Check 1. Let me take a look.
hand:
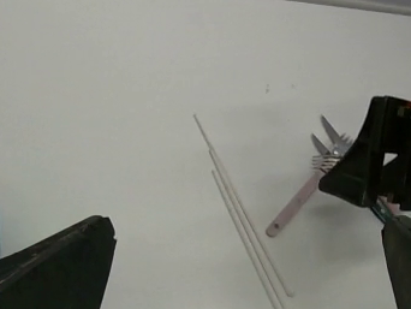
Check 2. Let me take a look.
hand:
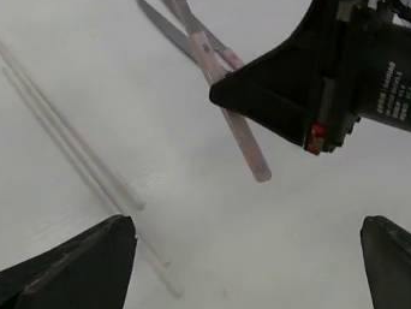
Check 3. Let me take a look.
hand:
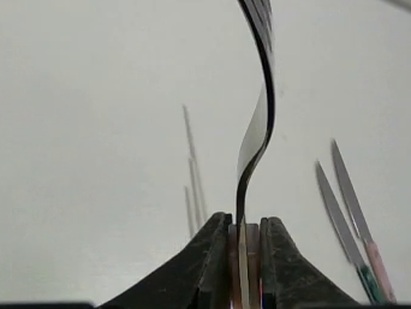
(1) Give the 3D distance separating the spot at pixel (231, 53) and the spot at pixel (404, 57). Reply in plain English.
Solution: About 295mm.
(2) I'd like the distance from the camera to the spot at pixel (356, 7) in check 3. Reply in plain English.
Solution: Somewhere near 617mm.
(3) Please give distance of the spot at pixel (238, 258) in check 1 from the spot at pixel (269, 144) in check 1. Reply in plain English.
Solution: About 157mm.
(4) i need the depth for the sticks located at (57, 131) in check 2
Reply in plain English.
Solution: Roughly 396mm from the viewpoint.
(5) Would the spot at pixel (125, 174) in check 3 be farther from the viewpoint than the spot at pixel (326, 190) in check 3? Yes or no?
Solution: No.
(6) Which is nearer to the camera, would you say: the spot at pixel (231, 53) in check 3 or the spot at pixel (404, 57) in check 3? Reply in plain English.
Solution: Pretty sure it's the spot at pixel (231, 53) in check 3.
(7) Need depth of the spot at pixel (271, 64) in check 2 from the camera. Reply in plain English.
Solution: I'd estimate 289mm.
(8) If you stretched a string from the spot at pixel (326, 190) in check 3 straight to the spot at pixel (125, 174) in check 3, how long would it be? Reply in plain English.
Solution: About 212mm apart.
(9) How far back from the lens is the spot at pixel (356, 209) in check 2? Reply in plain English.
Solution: Roughly 503mm.
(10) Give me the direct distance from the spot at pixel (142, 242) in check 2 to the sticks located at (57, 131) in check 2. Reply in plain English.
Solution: My estimate is 112mm.
